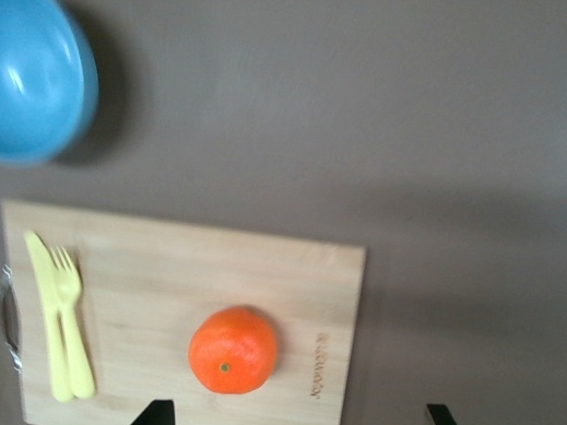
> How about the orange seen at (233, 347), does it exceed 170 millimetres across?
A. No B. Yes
A. No
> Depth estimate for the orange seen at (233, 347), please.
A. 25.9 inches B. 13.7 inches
B. 13.7 inches
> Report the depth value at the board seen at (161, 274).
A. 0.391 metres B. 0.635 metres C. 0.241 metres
A. 0.391 metres
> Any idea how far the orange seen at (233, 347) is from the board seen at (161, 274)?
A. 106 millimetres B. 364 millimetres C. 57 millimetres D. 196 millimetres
A. 106 millimetres
